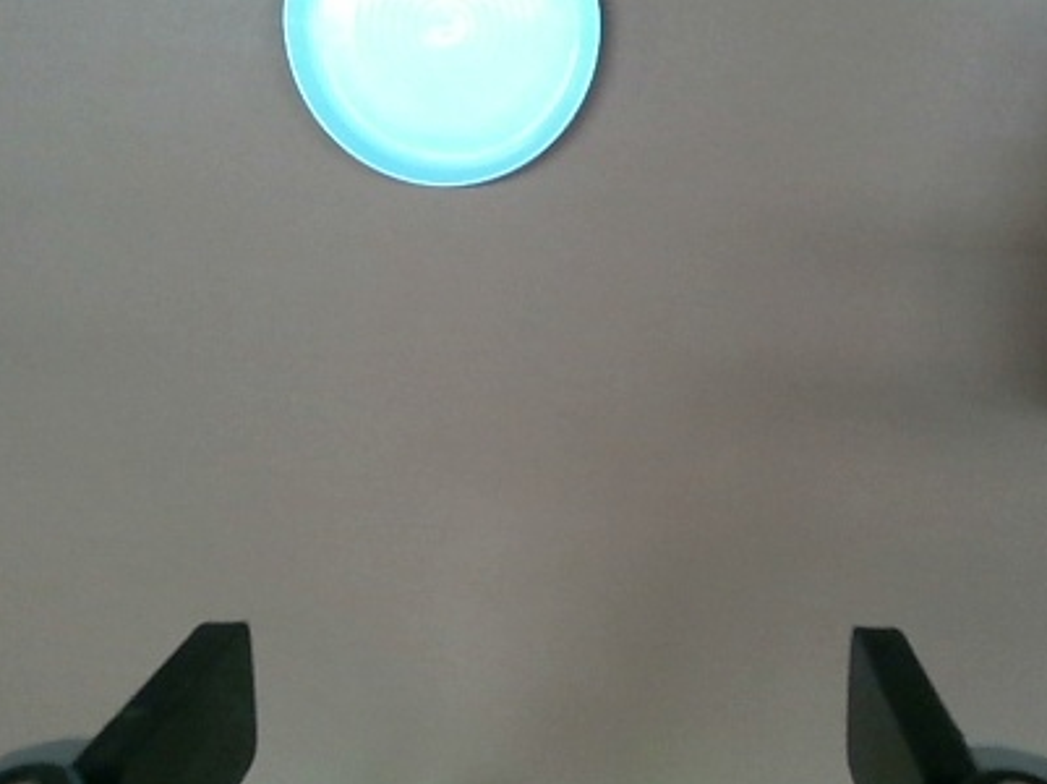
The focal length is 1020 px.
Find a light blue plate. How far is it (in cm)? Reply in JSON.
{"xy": [439, 14], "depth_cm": 59.2}
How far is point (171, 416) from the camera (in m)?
0.66
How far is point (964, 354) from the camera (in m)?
0.64
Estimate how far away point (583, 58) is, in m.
0.59
